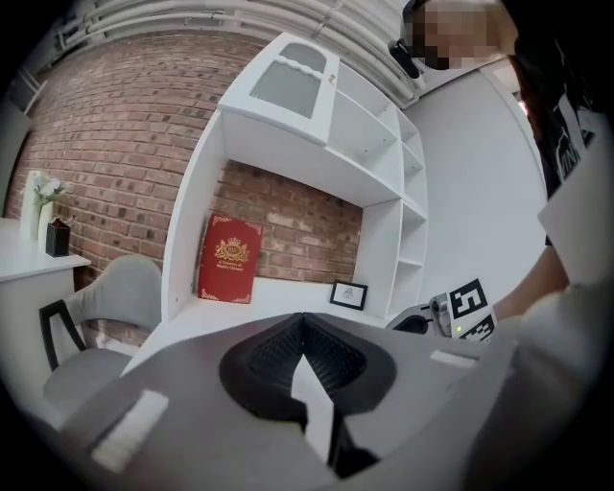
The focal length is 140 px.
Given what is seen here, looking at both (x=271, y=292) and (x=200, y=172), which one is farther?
(x=271, y=292)

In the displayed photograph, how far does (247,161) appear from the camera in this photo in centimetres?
49.2

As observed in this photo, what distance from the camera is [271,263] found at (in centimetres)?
62.7

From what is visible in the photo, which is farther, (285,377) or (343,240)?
(343,240)

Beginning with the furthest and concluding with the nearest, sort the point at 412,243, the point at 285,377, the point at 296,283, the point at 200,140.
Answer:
the point at 412,243, the point at 296,283, the point at 200,140, the point at 285,377

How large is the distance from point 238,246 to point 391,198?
2.108 feet

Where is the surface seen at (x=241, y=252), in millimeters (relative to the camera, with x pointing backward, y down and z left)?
(-447, 31, 204)

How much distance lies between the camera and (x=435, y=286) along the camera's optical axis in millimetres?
824

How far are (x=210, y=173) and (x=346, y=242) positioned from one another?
0.71 meters

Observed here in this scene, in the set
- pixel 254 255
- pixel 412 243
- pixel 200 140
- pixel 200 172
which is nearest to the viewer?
pixel 200 140

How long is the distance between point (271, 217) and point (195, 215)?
33.2cm

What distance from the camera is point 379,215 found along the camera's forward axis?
637mm

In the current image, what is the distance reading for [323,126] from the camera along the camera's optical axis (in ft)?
1.13

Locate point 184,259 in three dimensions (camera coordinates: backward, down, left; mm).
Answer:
(-307, 42, 306)

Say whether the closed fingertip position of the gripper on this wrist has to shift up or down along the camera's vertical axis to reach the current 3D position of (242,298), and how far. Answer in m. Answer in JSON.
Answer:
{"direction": "down", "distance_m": 0.133}

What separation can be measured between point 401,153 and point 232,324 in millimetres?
942

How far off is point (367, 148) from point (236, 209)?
0.75m

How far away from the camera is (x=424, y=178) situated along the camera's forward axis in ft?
2.23

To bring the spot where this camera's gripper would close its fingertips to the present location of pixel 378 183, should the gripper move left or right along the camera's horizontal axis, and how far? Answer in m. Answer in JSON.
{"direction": "right", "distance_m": 0.269}

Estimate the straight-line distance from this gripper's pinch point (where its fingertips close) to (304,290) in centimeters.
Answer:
52.2

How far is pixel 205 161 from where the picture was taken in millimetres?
293

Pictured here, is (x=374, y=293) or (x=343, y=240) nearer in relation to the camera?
(x=374, y=293)

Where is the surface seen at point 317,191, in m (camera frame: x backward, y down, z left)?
(-0.717, -0.266, -0.065)

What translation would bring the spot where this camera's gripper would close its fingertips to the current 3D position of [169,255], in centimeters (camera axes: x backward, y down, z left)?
(-11.5, -2.8, 27.6)

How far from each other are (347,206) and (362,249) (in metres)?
0.27

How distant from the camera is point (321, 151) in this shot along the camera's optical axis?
386 mm

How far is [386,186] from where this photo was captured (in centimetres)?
49.0
